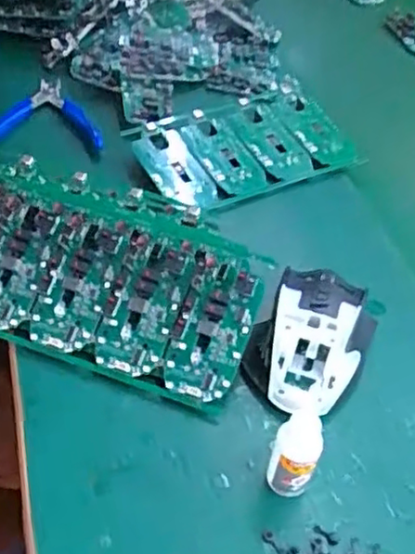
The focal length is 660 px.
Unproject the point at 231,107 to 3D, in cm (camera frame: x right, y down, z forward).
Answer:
(2.1, -15.4, 61.3)

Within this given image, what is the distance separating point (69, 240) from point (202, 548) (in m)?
0.217

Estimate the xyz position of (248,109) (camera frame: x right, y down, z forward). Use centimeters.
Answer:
(3.6, -15.1, 61.3)

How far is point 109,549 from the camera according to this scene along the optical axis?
0.342 metres

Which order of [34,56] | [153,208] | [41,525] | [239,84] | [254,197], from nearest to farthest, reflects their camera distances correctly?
1. [41,525]
2. [153,208]
3. [254,197]
4. [239,84]
5. [34,56]

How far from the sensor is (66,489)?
0.363 m

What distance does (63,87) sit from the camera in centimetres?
64.7

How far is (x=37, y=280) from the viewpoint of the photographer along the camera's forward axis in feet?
1.449

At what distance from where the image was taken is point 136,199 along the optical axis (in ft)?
1.663

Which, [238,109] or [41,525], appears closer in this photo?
[41,525]

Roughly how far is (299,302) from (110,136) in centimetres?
25.3

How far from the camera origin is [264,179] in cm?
57.1

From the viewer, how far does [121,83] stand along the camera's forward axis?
2.082ft

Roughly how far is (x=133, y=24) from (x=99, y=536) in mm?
518

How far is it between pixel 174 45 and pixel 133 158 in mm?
163

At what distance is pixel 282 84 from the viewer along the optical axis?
647 mm

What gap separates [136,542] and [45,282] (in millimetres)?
183

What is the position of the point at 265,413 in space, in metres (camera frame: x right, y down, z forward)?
(0.036, 0.086, 0.412)

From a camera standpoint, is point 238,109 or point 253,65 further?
point 253,65

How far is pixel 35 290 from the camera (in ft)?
1.445

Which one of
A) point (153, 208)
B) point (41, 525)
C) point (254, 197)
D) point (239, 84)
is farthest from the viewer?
point (239, 84)

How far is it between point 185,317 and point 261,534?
14.0 centimetres

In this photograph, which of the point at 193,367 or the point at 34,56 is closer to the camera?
the point at 193,367
